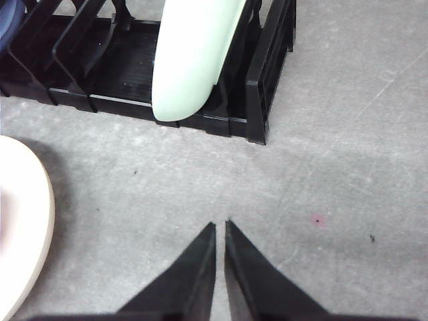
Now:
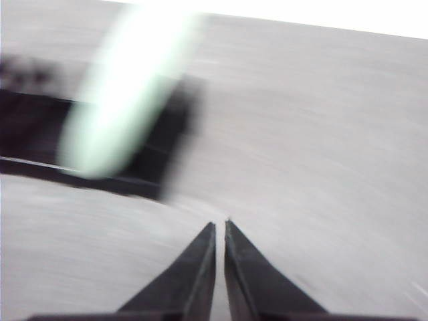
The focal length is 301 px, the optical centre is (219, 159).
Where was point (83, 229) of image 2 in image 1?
[174, 174]
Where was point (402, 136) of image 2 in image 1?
out of view
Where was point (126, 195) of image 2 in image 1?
[217, 135]
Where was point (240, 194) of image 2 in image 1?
[361, 131]
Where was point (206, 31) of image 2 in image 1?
out of view
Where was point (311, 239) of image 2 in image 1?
out of view
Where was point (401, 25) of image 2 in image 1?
out of view
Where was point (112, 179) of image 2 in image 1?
[198, 116]
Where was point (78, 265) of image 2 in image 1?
[172, 215]
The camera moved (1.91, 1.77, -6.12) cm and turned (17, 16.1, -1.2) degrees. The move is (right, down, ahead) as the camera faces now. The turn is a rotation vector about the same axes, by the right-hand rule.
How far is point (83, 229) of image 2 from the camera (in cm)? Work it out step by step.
Same point in image 1: (174, 174)
Lens distortion: small
Corrected for the turn = (174, 174) rotated by (-17, -16.1, 1.2) degrees = (73, 272)
Parallax in y = 272 - 229 = 43 px
Pixels from centre = 272 - 159 = 113 px
Depth = (focal length * move down - pixels from centre * move ahead) / parallax = (301 * 1.77 - 113 * (-6.12)) / 43 = (532.77 - (-691.56)) / 43 = 1224.33 / 43 = 28.5 cm
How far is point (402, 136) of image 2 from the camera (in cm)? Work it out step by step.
Same point in image 1: out of view, so can't triangulate
Estimated depth ~ 39.7 cm
